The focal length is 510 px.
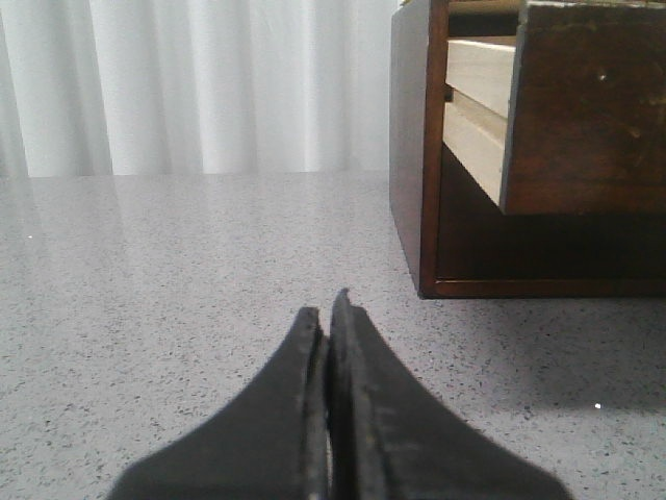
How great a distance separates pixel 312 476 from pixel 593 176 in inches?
6.69

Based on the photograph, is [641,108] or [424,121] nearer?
[641,108]

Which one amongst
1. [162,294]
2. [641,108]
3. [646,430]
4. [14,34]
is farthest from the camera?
[14,34]

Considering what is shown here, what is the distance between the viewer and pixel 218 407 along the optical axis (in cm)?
26.5

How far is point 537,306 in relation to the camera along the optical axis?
35.7 cm

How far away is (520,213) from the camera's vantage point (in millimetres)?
199

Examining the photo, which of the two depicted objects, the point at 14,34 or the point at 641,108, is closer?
the point at 641,108

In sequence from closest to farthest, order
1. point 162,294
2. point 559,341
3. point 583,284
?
point 559,341 < point 583,284 < point 162,294

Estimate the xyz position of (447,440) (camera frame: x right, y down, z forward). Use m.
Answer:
(0.014, 0.026, 0.062)

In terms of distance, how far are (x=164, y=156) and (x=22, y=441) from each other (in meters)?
0.595

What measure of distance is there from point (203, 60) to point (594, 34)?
0.652 meters

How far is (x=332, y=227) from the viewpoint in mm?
540

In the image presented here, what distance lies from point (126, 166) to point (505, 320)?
2.141ft

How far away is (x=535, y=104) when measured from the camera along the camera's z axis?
183 millimetres

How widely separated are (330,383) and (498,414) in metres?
0.183

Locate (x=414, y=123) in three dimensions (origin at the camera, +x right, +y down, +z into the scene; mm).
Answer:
(60, -77, 381)

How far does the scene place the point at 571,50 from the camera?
0.175 m

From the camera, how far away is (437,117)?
33.1 centimetres

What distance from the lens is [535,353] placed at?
11.95 inches

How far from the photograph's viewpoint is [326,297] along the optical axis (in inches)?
15.02

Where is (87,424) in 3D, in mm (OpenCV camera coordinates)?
(-123, 99, 258)

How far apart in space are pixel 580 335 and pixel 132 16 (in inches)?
27.26

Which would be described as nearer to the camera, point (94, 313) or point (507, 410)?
point (507, 410)
